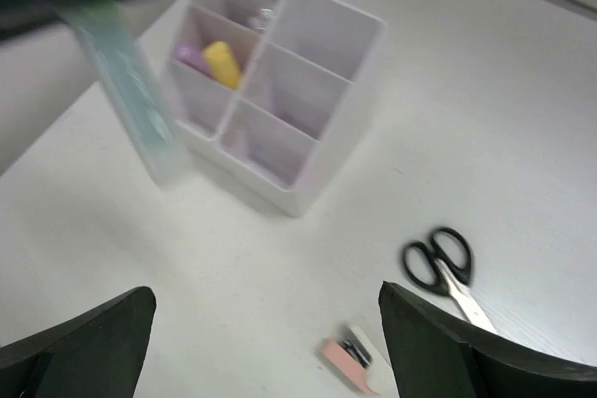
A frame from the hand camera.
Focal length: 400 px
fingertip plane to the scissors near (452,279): 12.9 cm
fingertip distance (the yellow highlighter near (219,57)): 27.7 cm
